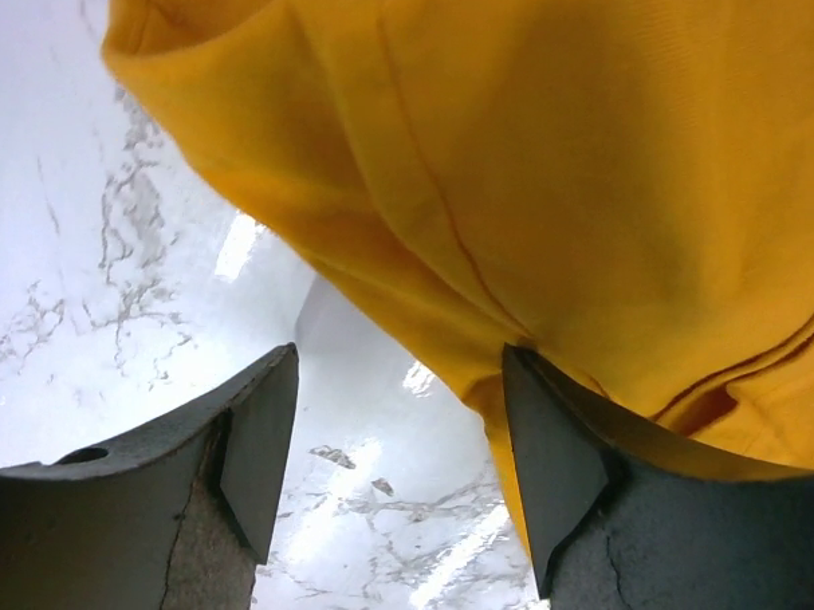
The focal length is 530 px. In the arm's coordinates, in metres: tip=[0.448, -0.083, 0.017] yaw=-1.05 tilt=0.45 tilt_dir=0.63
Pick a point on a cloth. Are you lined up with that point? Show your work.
Cloth: pixel (565, 161)
Going straight down, the gripper lands at: (399, 346)
Error right in the image ~ 0.039 m
Error up in the image ~ 0.055 m
Image right, in the arm's axes = (cos(yaw), sin(yaw)) = (cos(-1.05), sin(-1.05)) = (0.498, -0.867)
Image up, in the arm's axes = (-sin(yaw), cos(yaw)) = (0.867, 0.498)
Move = error right * image right + error up * image up = 0.039 * (0.498, -0.867) + 0.055 * (0.867, 0.498) = (0.067, -0.006) m
Goal = tip + move = (0.448, -0.083) + (0.067, -0.006) = (0.515, -0.089) m
Length of the move = sqrt(0.067**2 + (-0.006)**2) = 0.067 m
Lined up (within 0.02 m)? 0.067 >= 0.02, so no
